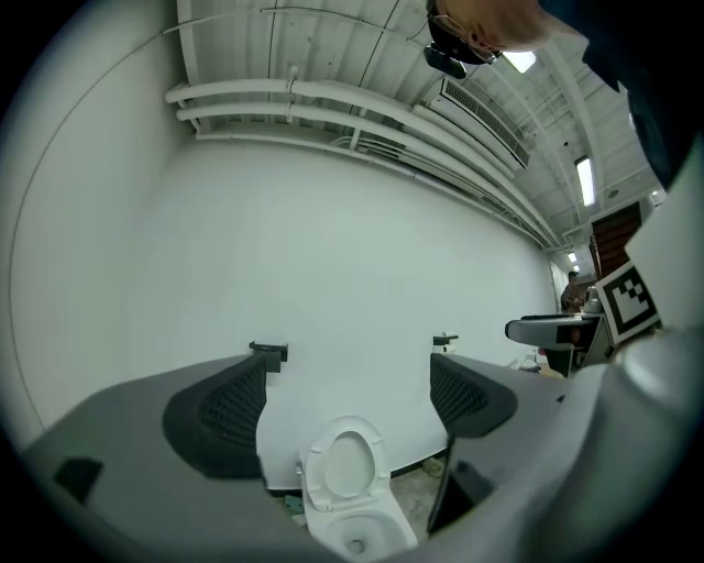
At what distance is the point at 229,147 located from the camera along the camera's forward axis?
3.067 feet

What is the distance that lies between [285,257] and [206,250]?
48.2 centimetres

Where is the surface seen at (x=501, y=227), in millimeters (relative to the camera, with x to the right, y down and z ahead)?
(2182, -751, 1851)

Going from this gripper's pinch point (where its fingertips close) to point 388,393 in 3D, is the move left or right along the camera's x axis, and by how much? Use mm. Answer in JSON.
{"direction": "right", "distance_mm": 228}

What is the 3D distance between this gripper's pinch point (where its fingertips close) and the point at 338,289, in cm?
84.6

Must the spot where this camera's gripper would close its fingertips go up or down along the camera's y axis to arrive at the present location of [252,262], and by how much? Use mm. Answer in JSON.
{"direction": "up", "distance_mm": 145}

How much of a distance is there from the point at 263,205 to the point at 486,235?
90.24 inches

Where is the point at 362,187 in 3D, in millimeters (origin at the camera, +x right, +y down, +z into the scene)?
(92, -713, 1190)

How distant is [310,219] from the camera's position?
100.2cm

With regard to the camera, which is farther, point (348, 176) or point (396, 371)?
point (348, 176)

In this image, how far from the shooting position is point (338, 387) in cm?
81.6

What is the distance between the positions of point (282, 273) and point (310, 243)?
0.246 meters

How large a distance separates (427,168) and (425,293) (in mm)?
1219

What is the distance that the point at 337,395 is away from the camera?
2.635ft

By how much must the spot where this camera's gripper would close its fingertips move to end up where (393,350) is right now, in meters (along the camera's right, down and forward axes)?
(0.257, 0.393, 0.853)

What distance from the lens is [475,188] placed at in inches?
58.31

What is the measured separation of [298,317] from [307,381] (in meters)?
0.349

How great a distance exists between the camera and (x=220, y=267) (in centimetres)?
77.9

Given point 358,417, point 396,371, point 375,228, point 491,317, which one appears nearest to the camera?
point 358,417

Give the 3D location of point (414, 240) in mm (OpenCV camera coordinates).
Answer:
(494, -300, 1220)

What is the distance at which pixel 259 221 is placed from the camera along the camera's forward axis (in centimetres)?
90.1

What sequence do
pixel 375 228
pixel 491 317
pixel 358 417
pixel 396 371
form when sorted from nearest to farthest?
pixel 358 417 < pixel 396 371 < pixel 375 228 < pixel 491 317

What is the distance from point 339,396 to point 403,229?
121.0 cm

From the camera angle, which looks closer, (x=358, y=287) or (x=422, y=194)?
(x=358, y=287)

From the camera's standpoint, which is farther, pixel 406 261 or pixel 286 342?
pixel 406 261

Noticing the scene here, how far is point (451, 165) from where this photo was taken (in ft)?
3.821

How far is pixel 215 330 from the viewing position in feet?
2.298
